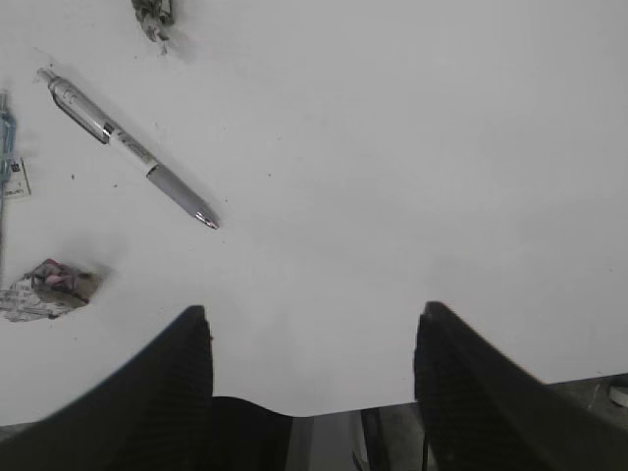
**Question:** Can you tell how far the surface at (119, 413) is from the camera? Answer in inches.
**Answer:** 2.9 inches

**Question:** Give me the range from the camera to the surface at (324, 39). Answer in inches.
**Answer:** 11.8 inches

**Question:** How far is the surface at (111, 361) from me, looking through this camera? Answer in inches.
**Answer:** 13.6 inches

**Question:** Depth reading at the surface at (368, 260)? Answer in inches.
**Answer:** 12.6 inches

**Question:** For this image, determine the depth of the surface at (518, 316). Answer in inches.
**Answer:** 12.6 inches

**Question:** Is the surface at (547, 183) more distant from the camera than 4.9 inches?
**Answer:** yes

**Question:** What's the range from the camera to the surface at (418, 316)? Answer in inches.
**Answer:** 12.8 inches

